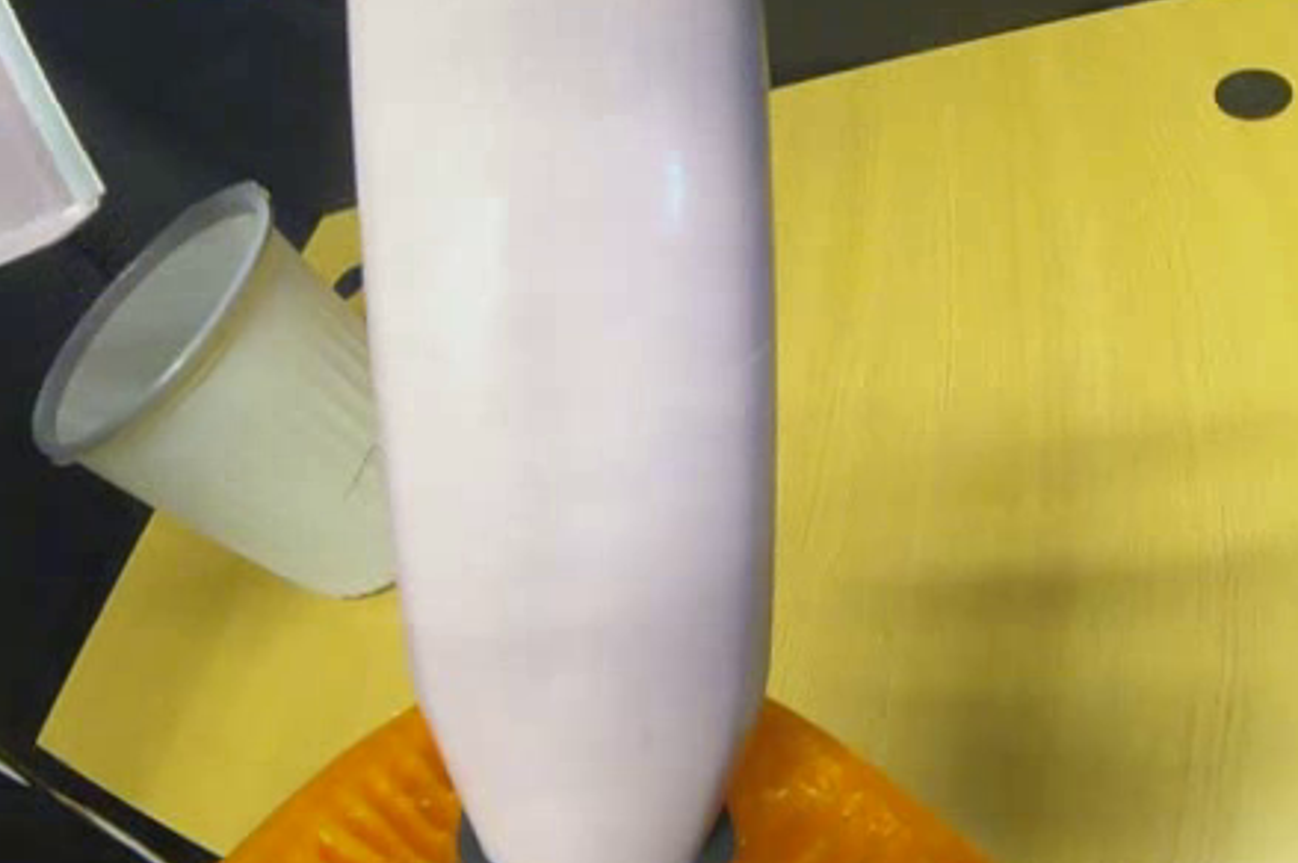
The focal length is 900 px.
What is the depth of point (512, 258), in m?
0.08
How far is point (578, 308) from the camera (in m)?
0.08
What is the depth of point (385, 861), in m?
0.09
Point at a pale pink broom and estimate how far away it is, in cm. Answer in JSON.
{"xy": [572, 240], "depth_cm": 7.7}
